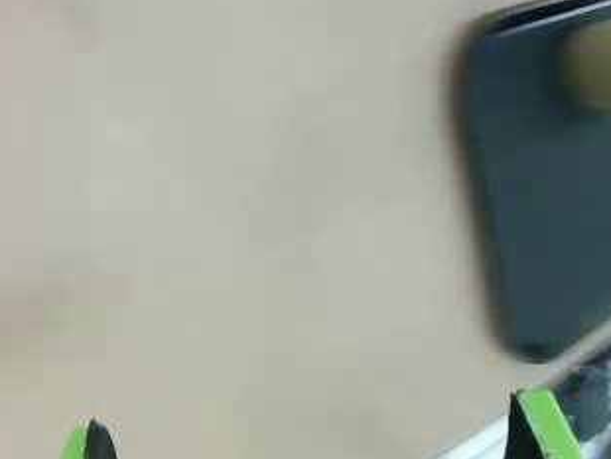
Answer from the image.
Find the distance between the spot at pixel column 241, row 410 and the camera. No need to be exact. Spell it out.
forty-one centimetres
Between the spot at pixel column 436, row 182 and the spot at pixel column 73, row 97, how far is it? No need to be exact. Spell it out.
twenty-four centimetres
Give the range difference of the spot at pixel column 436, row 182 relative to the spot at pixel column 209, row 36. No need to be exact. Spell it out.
nine centimetres
